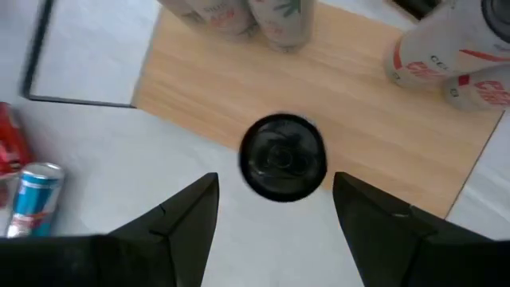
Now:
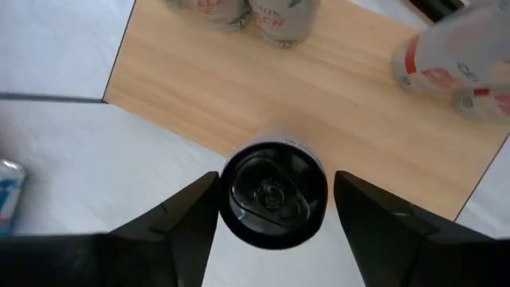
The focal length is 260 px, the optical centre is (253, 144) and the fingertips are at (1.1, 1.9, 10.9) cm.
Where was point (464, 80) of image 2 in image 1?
[438, 70]
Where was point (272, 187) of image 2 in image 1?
[281, 151]
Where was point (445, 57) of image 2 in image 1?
[421, 51]
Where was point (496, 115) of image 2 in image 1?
[478, 101]
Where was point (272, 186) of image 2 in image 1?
[280, 150]
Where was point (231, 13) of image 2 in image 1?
[239, 26]
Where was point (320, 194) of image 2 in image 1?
[321, 167]
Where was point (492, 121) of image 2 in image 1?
[476, 108]
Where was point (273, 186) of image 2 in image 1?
[282, 149]
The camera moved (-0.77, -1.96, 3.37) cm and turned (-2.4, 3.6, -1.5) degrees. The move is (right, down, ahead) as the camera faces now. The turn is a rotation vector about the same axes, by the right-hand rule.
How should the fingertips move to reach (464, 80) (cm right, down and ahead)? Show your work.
Match in image 1: (438, 70)
Lens distortion: small
Corrected for the turn = (438, 70) rotated by (2.4, -3.6, 1.5) degrees = (418, 66)
Parallax in x = 418 - 464 = -46 px
Pixels from centre = 418 - 253 = 165 px
Depth = (focal length * move right - pixels from centre * move ahead) / parallax = (260 * (-0.77) - 165 * 3.37) / (-46) = (-200.2 - 556.05) / (-46) = -756.25 / (-46) = 16.4 cm
Right of the camera ~ 13.5 cm
Down from the camera ~ -4.0 cm
From the fingertips = (right, down, depth) - fingertips = (13.5, -4.0, 16.4) - (1.1, 1.9, 10.9) = (12.4, -5.9, 5.5) cm
Would closing now pinch that exact spot? no
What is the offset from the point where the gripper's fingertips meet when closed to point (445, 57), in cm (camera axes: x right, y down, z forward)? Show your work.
Match in image 1: (421, 51)
Lens distortion: small
Corrected for the turn = (421, 51) rotated by (2.4, -3.6, 1.5) degrees = (403, 46)
Parallax in x = 403 - 445 = -42 px
Pixels from centre = 403 - 253 = 150 px
Depth = (focal length * move right - pixels from centre * move ahead) / parallax = (260 * (-0.77) - 150 * 3.37) / (-42) = (-200.2 - 505.5) / (-42) = -705.7 / (-42) = 16.8 cm
Right of the camera ~ 12.6 cm
Down from the camera ~ -5.7 cm
From the fingertips = (right, down, depth) - fingertips = (12.6, -5.7, 16.8) - (1.1, 1.9, 10.9) = (11.5, -7.6, 5.9) cm
Would closing now pinch that exact spot? no
